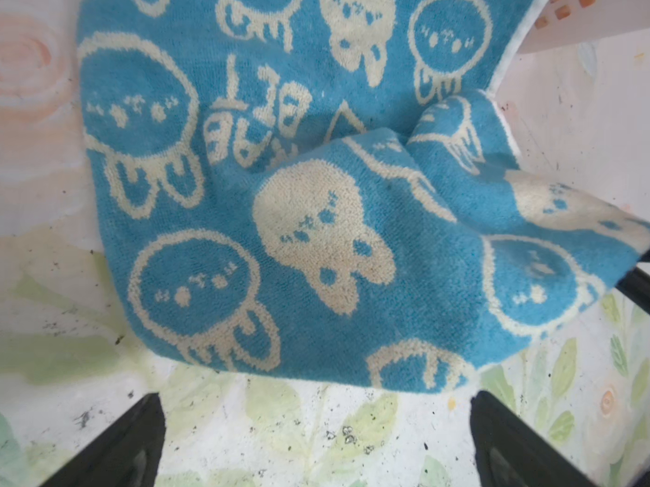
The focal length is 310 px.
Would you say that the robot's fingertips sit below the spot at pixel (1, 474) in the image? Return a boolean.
false
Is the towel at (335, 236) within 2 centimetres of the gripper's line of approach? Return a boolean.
false
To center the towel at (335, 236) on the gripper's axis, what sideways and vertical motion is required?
right: 8 millimetres and up: 31 millimetres
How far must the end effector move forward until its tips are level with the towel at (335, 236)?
51 millimetres
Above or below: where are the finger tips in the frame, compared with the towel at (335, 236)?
below
